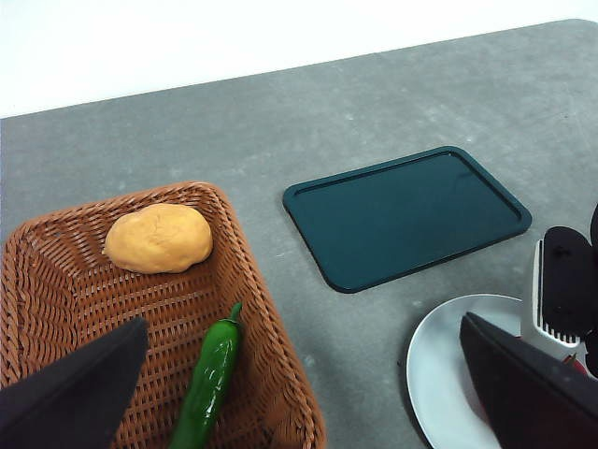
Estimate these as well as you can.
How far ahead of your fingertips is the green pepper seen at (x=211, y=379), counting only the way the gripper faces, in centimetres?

The forward offset of the green pepper seen at (x=211, y=379) from the gripper's fingertips along the gripper's axis is 16.0 centimetres.

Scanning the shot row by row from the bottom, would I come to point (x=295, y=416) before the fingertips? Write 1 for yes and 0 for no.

1.

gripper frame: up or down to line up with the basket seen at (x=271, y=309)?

To aim directly at the basket seen at (x=271, y=309), the end effector must shift, in its own frame, down.

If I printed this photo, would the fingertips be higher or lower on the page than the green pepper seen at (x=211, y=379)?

The fingertips are higher in the photo.

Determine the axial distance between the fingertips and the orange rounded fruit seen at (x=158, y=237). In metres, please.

The gripper's remaining advance to be level with the orange rounded fruit seen at (x=158, y=237) is 0.251 metres.

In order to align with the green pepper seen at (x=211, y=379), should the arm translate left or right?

To grasp the green pepper seen at (x=211, y=379), the jaws have to slide left.

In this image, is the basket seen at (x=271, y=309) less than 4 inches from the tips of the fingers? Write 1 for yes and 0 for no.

0

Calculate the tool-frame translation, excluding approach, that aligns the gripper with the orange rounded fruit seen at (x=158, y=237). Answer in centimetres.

The alignment correction needed for the orange rounded fruit seen at (x=158, y=237) in the end effector's frame is 13.4 centimetres left and 7.3 centimetres down.

